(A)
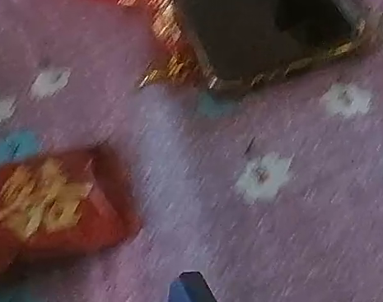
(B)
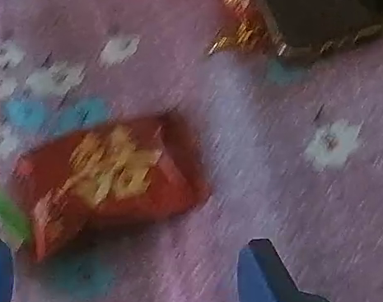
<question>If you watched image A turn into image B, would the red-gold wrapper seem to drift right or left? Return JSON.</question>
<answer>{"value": "right"}</answer>
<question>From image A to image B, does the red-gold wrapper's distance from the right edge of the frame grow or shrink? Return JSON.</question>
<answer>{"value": "shrink"}</answer>
